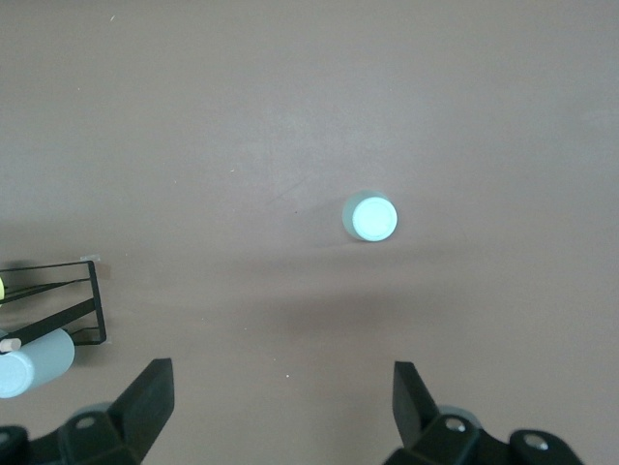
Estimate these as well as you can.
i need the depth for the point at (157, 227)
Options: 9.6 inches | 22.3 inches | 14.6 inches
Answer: 22.3 inches
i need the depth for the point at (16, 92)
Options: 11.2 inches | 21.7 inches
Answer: 21.7 inches
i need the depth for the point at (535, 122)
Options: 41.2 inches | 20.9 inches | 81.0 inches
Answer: 20.9 inches
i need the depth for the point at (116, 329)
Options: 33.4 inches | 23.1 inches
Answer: 23.1 inches
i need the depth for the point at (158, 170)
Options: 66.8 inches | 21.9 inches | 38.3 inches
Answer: 21.9 inches
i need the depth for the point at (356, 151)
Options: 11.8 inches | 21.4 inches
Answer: 21.4 inches
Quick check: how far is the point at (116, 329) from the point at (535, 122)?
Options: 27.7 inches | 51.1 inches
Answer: 27.7 inches
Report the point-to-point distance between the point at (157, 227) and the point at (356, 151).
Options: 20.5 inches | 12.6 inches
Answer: 12.6 inches
